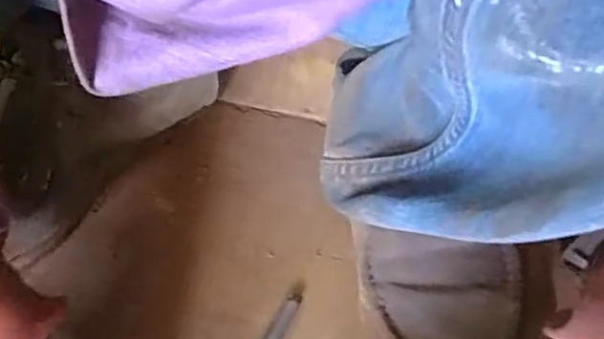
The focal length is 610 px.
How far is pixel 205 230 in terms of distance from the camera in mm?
441

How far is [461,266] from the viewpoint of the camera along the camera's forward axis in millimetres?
383

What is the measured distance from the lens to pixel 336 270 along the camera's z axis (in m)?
0.43

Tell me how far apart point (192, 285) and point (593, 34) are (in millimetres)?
335

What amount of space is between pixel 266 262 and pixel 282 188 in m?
0.07

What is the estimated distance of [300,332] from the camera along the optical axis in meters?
0.40

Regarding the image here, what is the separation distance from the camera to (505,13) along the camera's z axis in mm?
146

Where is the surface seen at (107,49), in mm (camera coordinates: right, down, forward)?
(-72, -43, 226)

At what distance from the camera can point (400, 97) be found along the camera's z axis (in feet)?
1.10

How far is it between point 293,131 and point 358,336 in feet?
0.59

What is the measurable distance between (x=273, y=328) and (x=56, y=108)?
197 millimetres

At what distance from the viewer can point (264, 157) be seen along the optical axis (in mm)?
490

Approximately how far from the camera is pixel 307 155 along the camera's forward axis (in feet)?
1.61

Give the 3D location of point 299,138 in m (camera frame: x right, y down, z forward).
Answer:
(-0.004, -0.022, 0.500)

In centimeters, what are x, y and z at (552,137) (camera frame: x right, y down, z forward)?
(7.2, -0.8, 19.3)

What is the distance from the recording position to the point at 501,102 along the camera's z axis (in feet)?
0.69
